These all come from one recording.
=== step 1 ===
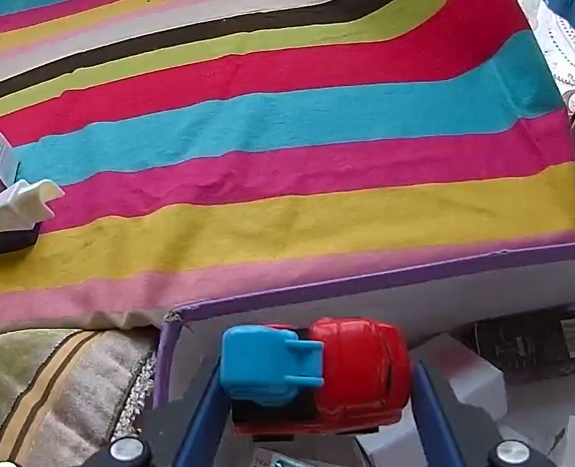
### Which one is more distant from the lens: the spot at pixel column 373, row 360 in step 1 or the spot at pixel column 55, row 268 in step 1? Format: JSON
{"estimate": "spot at pixel column 55, row 268 in step 1"}

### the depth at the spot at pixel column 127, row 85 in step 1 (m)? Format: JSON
{"estimate_m": 0.369}

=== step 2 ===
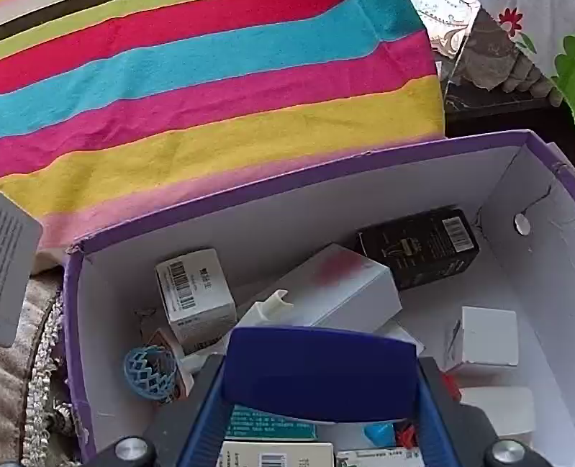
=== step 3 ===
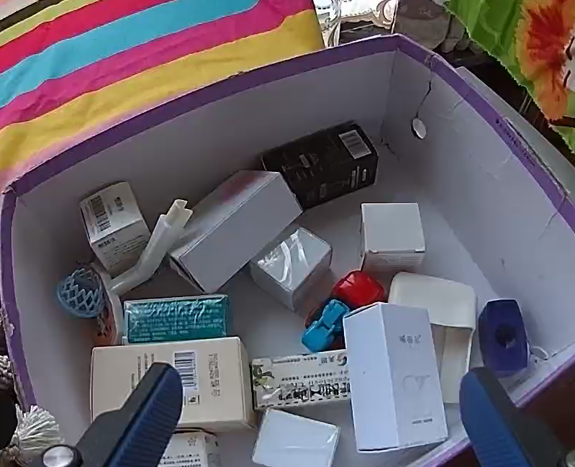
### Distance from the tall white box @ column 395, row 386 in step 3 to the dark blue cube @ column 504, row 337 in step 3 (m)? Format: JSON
{"estimate_m": 0.102}

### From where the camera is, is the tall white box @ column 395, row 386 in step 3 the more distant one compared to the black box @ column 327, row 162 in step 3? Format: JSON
{"estimate": false}

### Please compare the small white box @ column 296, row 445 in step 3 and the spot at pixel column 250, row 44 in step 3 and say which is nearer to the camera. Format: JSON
{"estimate": "small white box @ column 296, row 445 in step 3"}

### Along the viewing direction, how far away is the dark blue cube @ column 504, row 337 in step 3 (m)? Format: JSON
{"estimate_m": 0.270}

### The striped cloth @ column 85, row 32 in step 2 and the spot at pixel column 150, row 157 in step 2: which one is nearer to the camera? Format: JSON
{"estimate": "spot at pixel column 150, row 157 in step 2"}

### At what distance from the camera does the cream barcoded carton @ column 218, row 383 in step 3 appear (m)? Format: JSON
{"estimate_m": 0.240}

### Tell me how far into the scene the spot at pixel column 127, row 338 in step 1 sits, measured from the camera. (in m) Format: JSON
{"estimate_m": 0.230}

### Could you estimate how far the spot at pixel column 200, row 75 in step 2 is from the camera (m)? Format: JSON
{"estimate_m": 0.306}

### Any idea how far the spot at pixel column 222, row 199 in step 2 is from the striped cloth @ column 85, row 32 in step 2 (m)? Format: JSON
{"estimate_m": 0.252}

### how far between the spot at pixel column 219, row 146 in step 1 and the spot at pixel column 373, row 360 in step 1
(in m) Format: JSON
{"estimate_m": 0.224}

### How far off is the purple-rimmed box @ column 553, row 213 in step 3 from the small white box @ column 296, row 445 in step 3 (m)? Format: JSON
{"estimate_m": 0.201}

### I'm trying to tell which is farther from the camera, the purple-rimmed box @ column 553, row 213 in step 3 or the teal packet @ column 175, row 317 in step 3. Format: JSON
{"estimate": "teal packet"}

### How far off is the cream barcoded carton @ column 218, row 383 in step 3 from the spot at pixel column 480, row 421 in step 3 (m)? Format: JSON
{"estimate_m": 0.174}

